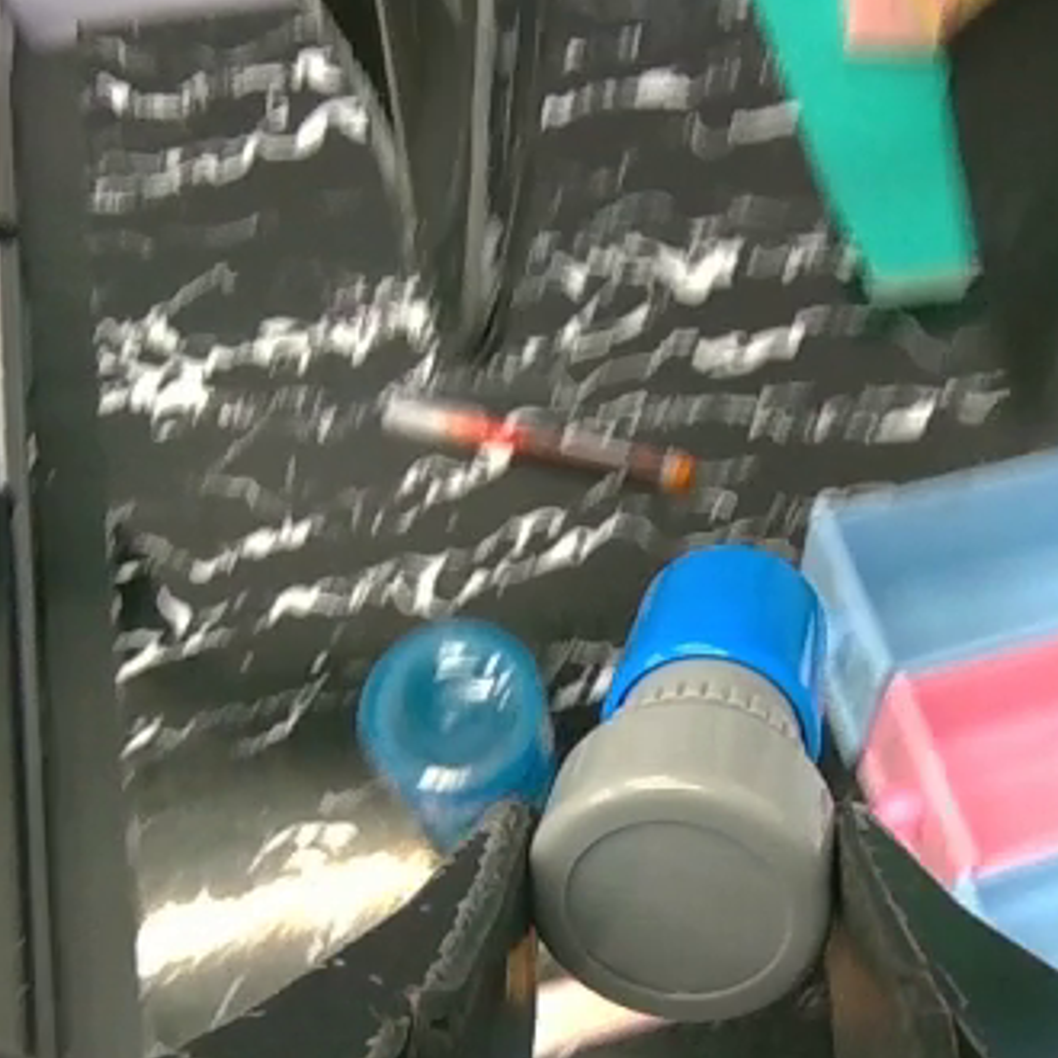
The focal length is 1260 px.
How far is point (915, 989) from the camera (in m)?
0.091
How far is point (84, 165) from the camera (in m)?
0.636
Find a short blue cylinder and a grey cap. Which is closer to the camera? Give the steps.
Short blue cylinder: pixel (735, 604), depth ≈ 16.0 cm
Grey cap: pixel (684, 828), depth ≈ 12.4 cm
Comparison: 12.4 < 16.0
Closer to the camera: grey cap
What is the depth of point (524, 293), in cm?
61.0
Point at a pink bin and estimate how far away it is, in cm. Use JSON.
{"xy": [1027, 755], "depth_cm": 51.9}
